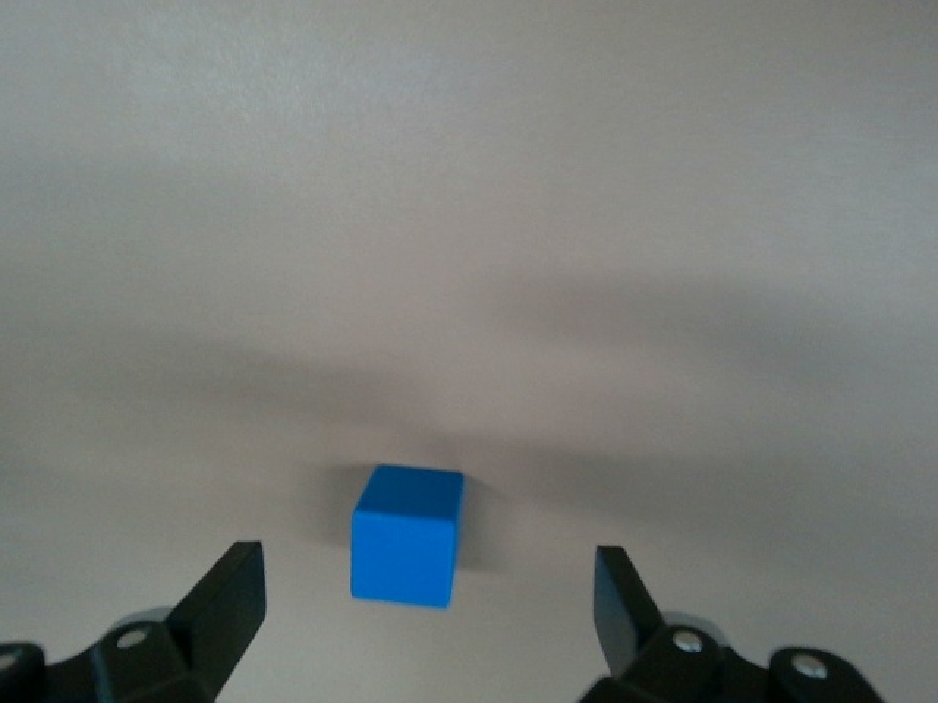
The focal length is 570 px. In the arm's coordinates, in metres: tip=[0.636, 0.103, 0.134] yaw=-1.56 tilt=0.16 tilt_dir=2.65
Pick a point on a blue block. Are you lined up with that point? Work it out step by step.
Blue block: at (408, 511)
Where the gripper would land: (468, 405)
Error right in the image: about -0.025 m
Error up in the image: about -0.039 m
Image right, in the arm's axes = (cos(yaw), sin(yaw)) = (cos(-1.56), sin(-1.56)) = (0.011, -1.000)
Image up, in the arm's axes = (-sin(yaw), cos(yaw)) = (1.000, 0.011)
Move = error right * image right + error up * image up = -0.025 * (0.011, -1.000) + (-0.039) * (1.000, 0.011) = (-0.039, 0.025) m
New position = tip + move = (0.636, 0.103) + (-0.039, 0.025) = (0.597, 0.128) m
Length of the move = sqrt((-0.039)^2 + 0.025^2) = 0.046 m
Lined up (within 0.02 m)? 0.046 >= 0.02, so no
